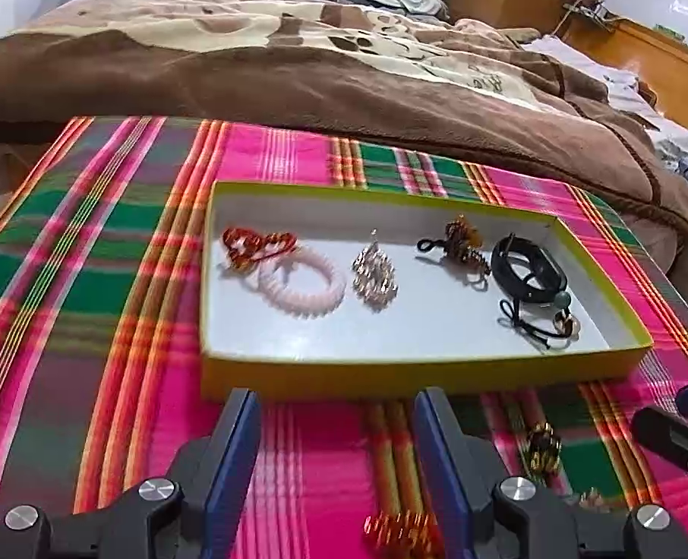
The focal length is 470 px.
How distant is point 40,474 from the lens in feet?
0.505

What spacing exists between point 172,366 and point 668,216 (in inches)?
42.14

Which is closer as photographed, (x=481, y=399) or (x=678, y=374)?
(x=481, y=399)

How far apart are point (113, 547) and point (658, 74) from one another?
210.2 cm

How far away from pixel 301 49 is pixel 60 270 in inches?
29.63

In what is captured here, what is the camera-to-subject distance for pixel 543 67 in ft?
4.226

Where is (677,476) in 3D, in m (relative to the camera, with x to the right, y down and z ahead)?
(0.211, 0.124, 0.219)

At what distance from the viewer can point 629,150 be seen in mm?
955

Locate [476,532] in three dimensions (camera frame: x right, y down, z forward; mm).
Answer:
(23, 44, 70)

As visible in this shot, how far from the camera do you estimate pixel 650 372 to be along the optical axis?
28.9 cm

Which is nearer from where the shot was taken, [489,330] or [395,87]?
[489,330]

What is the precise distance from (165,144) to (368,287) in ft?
0.774

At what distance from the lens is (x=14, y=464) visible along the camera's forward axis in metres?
0.152

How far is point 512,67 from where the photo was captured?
122.4cm

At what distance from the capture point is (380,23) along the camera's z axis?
1326mm

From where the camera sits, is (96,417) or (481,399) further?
(481,399)

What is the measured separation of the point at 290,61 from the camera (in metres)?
0.813

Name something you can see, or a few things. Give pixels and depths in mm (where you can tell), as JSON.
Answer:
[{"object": "pink bead bracelet", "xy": [303, 288]}, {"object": "plaid cloth", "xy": [58, 325], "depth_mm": 214}]
